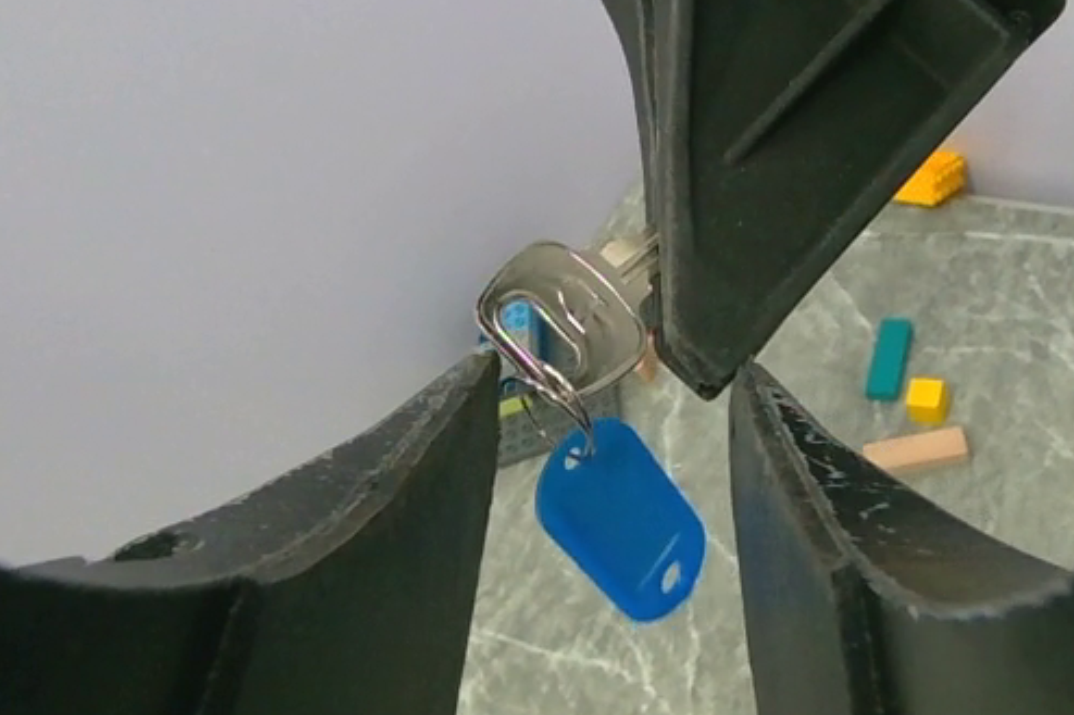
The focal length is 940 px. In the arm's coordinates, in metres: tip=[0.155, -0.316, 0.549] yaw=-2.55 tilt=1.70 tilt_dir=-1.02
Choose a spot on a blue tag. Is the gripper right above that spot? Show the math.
Blue tag: pixel (618, 516)
Where the gripper would land: (613, 376)
Gap right in the picture ≈ -0.008 m
Gap up in the picture ≈ -0.012 m
Picture right, in the arm's axes = (cos(yaw), sin(yaw)) = (cos(-2.55), sin(-2.55)) = (-0.830, -0.558)
Picture up, in the arm's axes = (-sin(yaw), cos(yaw)) = (0.558, -0.830)
Move = gap right × picture right + gap up × picture up = -0.008 × (-0.830, -0.558) + (-0.012) × (0.558, -0.830) = (0.000, 0.014) m
New position = tip + move = (0.155, -0.316) + (0.000, 0.014) = (0.155, -0.302) m
Distance to move = √(0.000² + 0.014²) = 0.014 m
Lined up (within 0.02 m)? 0.014 < 0.02, so yes
